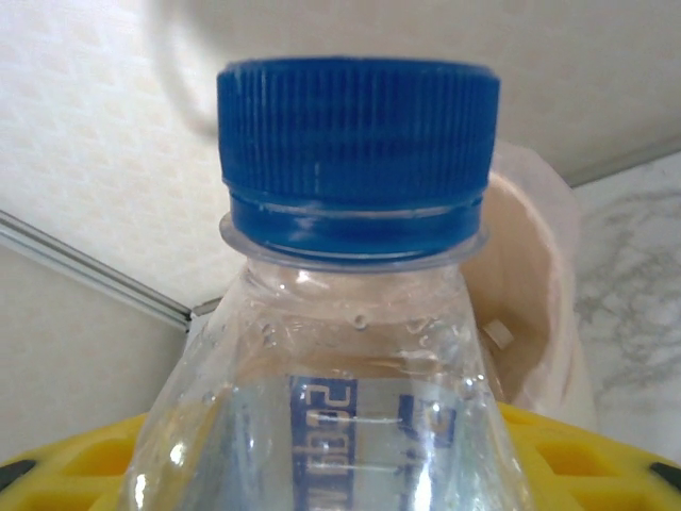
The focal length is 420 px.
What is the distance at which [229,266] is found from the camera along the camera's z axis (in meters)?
0.823

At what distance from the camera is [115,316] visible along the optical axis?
858mm

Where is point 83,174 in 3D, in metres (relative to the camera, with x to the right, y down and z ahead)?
(-0.383, -0.127, 0.620)

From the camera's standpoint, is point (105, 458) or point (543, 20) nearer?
point (105, 458)

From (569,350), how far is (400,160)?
14.2 centimetres

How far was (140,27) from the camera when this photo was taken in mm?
435

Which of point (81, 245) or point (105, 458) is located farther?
point (81, 245)

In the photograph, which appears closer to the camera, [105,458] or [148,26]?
[105,458]

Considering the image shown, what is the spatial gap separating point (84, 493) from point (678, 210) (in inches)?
23.71

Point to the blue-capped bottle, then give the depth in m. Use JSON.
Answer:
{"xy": [356, 266], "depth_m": 0.140}

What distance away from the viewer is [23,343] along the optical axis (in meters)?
0.703

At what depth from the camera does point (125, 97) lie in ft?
1.660

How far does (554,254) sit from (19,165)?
71.7 cm

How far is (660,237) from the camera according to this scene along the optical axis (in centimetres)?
47.2

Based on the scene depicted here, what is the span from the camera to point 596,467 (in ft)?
0.216

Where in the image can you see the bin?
(532, 277)

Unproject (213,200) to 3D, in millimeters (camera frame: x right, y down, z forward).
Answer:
(-200, -92, 659)

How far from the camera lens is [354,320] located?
148mm
